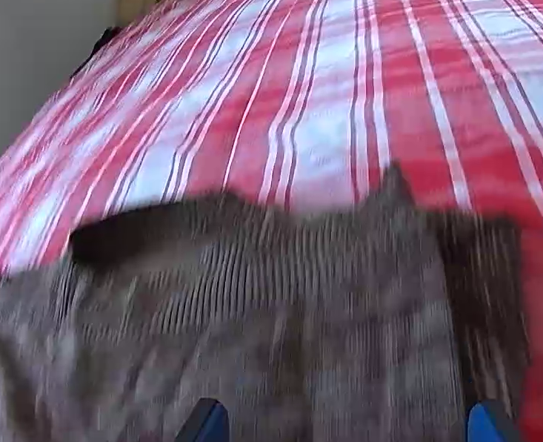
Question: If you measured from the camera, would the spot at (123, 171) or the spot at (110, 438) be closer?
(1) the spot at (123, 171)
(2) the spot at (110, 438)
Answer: 2

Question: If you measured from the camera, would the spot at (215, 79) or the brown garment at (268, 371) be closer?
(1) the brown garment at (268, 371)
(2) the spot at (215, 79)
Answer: 1

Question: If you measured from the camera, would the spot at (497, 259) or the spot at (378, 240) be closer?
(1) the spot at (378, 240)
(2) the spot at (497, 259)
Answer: 2

